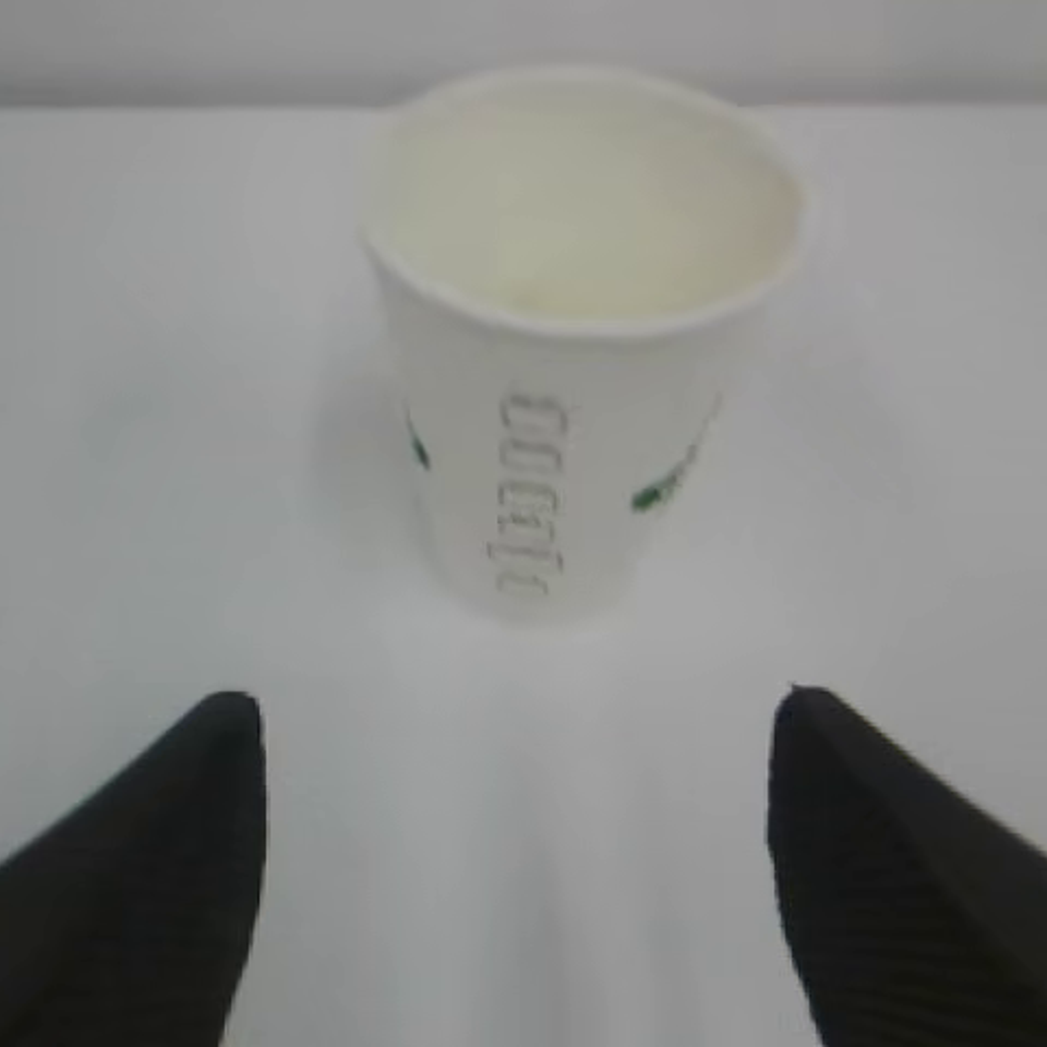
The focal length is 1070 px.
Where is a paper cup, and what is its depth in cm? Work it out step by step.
Location: (581, 234)
Endpoints: (434, 540), (645, 78)
Size in pixels = √((645 − 434)² + (540 − 78)²) = 508 px
Real size ≈ 11.3 cm
Distance from the camera = focal length × real size / size in pixels = 1070 × 11.3 / 508 = 23.8 cm
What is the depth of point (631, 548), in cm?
24.8
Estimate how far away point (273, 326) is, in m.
0.345
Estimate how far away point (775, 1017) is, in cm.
21.4
